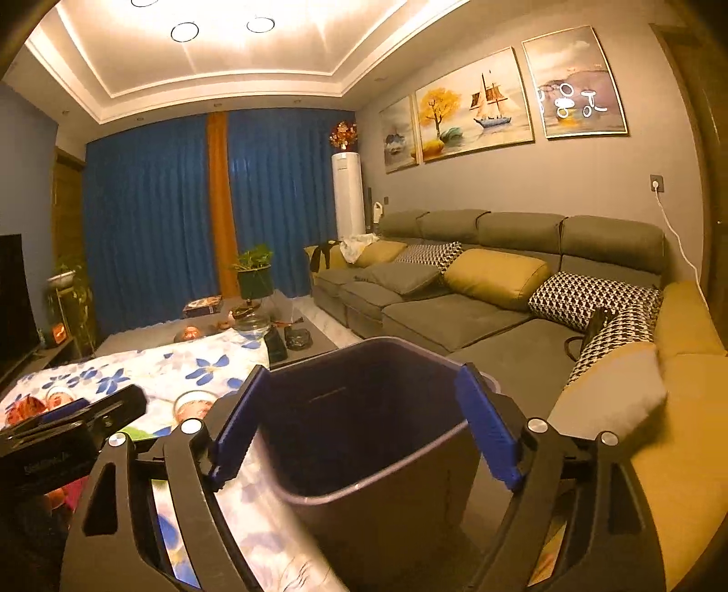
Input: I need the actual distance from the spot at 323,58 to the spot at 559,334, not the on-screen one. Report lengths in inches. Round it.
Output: 124 inches
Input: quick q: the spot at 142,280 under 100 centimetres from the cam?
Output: no
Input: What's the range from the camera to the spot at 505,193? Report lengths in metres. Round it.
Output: 1.73 metres
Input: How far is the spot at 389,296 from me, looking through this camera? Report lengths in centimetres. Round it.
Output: 175 centimetres
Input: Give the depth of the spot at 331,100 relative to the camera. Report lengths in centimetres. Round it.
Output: 287 centimetres
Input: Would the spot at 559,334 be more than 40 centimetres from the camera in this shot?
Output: yes
